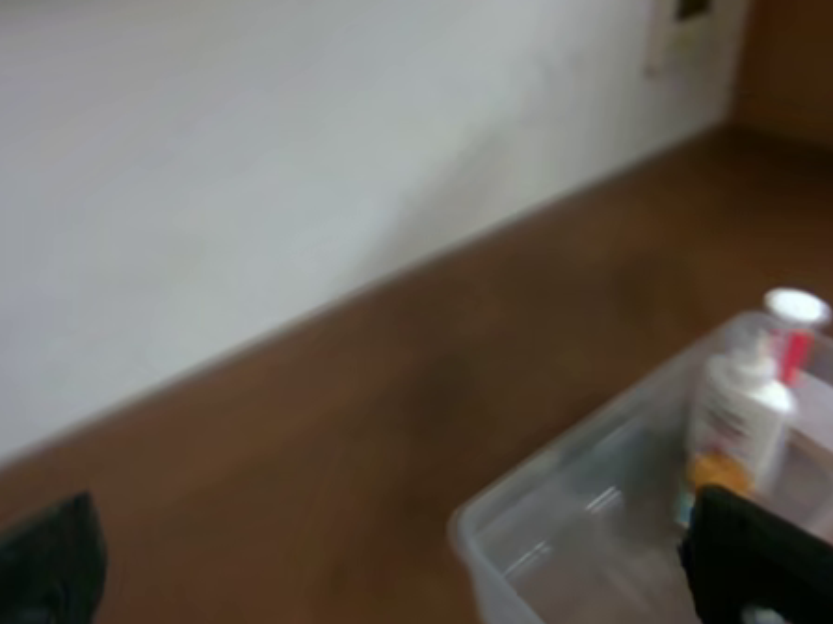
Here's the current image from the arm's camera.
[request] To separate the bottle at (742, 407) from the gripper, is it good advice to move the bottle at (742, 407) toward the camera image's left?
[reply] no
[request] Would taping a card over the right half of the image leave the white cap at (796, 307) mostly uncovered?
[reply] no
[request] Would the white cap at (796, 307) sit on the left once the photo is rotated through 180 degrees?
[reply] yes
